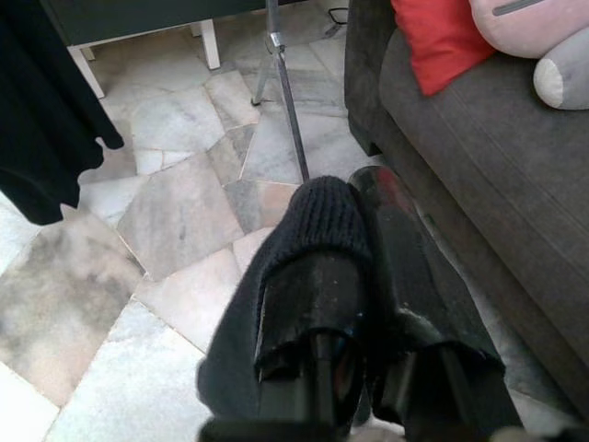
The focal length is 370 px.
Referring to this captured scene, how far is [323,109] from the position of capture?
1.141 metres

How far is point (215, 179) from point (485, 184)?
65.5cm

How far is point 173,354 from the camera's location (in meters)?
0.730

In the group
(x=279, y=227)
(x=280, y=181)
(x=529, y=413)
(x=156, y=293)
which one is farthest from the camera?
(x=280, y=181)

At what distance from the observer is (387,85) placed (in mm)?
716

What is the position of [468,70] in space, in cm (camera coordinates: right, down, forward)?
(25.9, -21.7, 56.8)

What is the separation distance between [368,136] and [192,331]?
0.616 metres

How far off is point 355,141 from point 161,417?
2.628 feet

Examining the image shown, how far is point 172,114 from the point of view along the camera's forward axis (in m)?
1.141

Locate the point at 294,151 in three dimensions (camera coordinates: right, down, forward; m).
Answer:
(-0.008, -0.173, 1.038)

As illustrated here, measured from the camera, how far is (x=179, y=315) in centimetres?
77.6

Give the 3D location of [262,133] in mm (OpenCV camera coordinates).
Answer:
(-99, -230, 1083)

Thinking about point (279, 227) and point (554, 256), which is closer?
point (279, 227)

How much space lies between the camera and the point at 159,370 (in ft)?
2.336

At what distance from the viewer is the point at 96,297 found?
2.628 feet

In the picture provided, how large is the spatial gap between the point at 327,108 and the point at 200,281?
645 millimetres

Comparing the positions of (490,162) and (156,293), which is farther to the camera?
(156,293)

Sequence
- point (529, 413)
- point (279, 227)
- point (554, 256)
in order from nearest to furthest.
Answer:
point (279, 227), point (554, 256), point (529, 413)

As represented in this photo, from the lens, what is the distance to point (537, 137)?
0.497 metres

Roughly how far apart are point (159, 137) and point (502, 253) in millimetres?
918

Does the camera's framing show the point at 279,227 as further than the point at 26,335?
No

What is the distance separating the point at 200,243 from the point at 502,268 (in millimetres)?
618

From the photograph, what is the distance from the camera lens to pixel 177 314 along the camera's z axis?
0.777m
